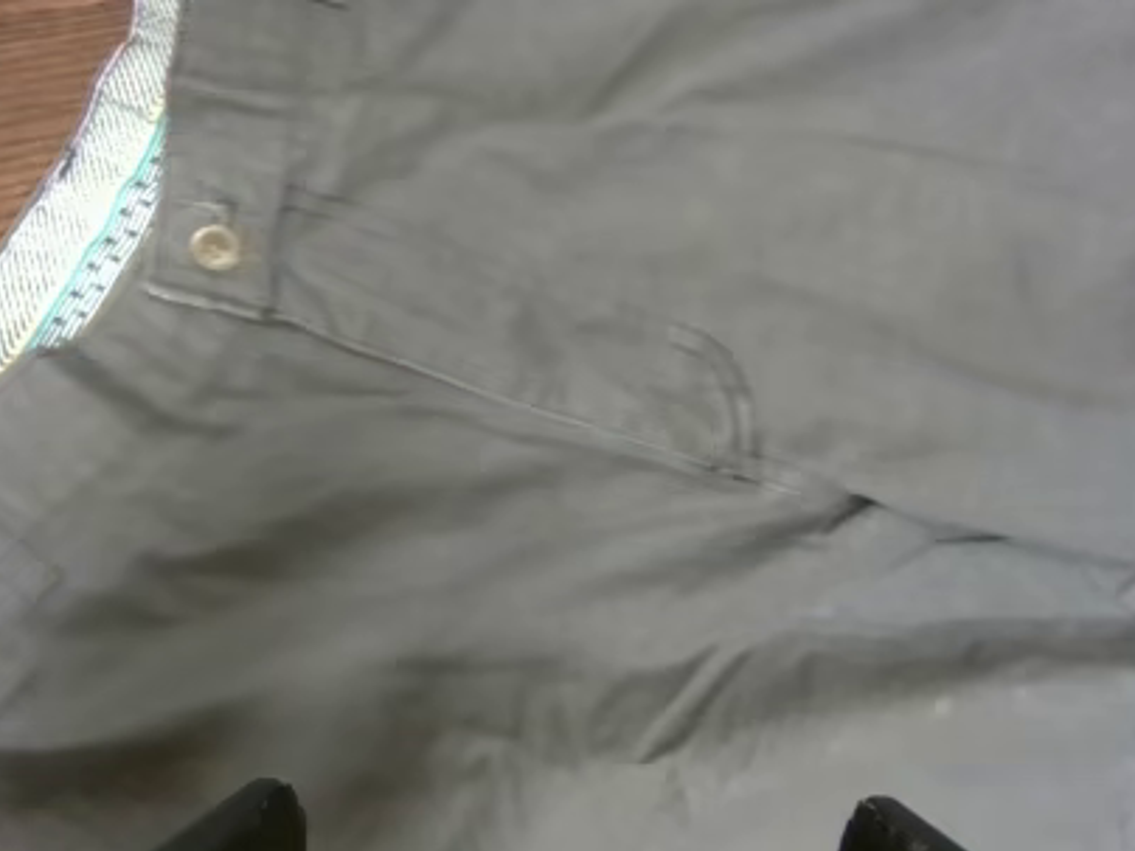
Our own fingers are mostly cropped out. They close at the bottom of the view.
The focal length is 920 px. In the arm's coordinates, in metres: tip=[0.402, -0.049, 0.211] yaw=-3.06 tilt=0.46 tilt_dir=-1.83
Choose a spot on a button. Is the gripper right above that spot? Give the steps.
Button: pixel (217, 240)
Going straight down, the gripper lands at: (471, 597)
Error right in the picture ≈ -0.079 m
Error up in the picture ≈ 0.113 m
Picture right, in the arm's axes = (cos(yaw), sin(yaw)) = (cos(-3.06), sin(-3.06)) = (-0.997, -0.082)
Picture up, in the arm's axes = (-sin(yaw), cos(yaw)) = (0.082, -0.997)
Move = error right × picture right + error up × picture up = -0.079 × (-0.997, -0.082) + 0.113 × (0.082, -0.997) = (0.088, -0.106) m
Goal = tip + move = (0.402, -0.049) + (0.088, -0.106) = (0.490, -0.155) m
Distance to move = √(0.088² + (-0.106)²) = 0.138 m
Lined up (within 0.02 m)? 0.138 ≥ 0.02, so no
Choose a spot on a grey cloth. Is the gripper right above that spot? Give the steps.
Grey cloth: pixel (717, 388)
Going straight down, the gripper lands at: (471, 597)
Error right in the picture ≈ 0.085 m
Error up in the picture ≈ 0.071 m
Picture right, in the arm's axes = (cos(yaw), sin(yaw)) = (cos(-3.06), sin(-3.06)) = (-0.997, -0.082)
Picture up, in the arm's axes = (-sin(yaw), cos(yaw)) = (0.082, -0.997)
Move = error right × picture right + error up × picture up = 0.085 × (-0.997, -0.082) + 0.071 × (0.082, -0.997) = (-0.079, -0.078) m
Goal = tip + move = (0.402, -0.049) + (-0.079, -0.078) = (0.323, -0.127) m
Distance to move = √((-0.079)² + (-0.078)²) = 0.111 m
Lined up (within 0.02 m)? 0.111 ≥ 0.02, so no
